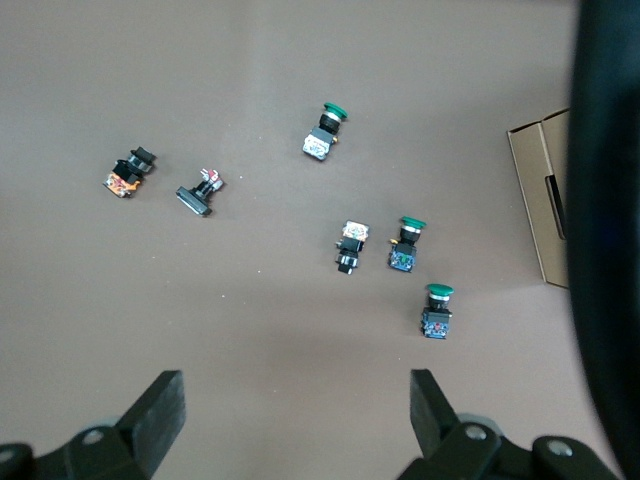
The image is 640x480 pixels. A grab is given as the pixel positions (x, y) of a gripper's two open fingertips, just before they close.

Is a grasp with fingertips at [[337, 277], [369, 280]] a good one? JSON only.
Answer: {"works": false, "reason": "slips"}

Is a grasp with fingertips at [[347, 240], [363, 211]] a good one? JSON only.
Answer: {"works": false, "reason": "finger_hits_object"}

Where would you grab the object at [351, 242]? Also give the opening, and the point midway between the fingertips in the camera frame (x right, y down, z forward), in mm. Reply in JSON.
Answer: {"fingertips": [[332, 242], [366, 253]], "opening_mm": 54, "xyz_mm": [41, 9, 582]}

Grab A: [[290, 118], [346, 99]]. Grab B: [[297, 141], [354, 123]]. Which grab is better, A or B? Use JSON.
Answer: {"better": "B", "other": "slips"}

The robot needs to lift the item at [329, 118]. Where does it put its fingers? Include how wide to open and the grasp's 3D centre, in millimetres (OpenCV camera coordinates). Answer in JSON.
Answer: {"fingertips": [[309, 124], [343, 143]], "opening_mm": 58, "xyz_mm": [6, -159, 570]}

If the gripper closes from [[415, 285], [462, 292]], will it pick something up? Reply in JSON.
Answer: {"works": true}

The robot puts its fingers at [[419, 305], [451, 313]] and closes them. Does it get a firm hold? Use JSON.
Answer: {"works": true}

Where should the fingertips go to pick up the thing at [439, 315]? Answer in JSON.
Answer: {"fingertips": [[409, 313], [457, 307]]}

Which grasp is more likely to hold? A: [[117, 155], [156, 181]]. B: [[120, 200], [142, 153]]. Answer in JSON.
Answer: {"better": "A", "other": "finger_hits_object"}

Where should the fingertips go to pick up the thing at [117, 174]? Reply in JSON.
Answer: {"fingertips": [[112, 158], [150, 194]]}

